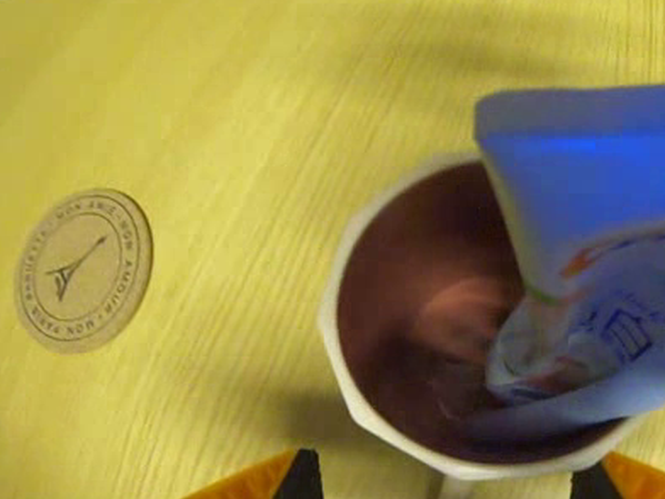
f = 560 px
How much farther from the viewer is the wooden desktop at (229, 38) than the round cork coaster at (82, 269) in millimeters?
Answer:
The gap is 39 mm.
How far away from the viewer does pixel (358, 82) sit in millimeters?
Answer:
I'd estimate 251 mm.
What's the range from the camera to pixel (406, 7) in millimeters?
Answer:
Maybe 265 mm.
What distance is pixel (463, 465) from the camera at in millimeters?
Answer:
Roughly 97 mm from the viewpoint.
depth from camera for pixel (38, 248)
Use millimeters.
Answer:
It's 260 mm away.
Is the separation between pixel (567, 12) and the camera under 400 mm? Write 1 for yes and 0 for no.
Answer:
1
